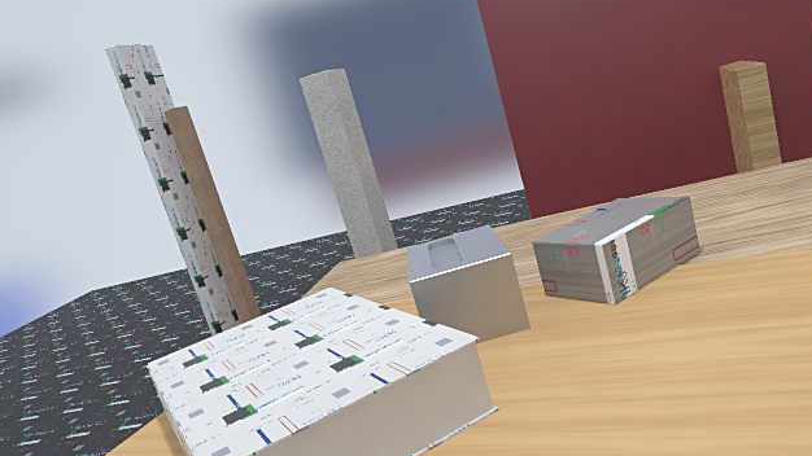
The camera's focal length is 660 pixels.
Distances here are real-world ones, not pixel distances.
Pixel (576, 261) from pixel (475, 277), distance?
6 centimeters.
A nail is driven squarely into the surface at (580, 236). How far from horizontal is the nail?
89 degrees.
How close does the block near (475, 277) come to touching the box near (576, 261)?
2 centimeters.
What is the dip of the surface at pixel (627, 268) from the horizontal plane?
90 degrees.
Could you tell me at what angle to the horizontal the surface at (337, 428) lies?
90 degrees.
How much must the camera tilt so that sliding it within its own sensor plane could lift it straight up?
11 degrees.
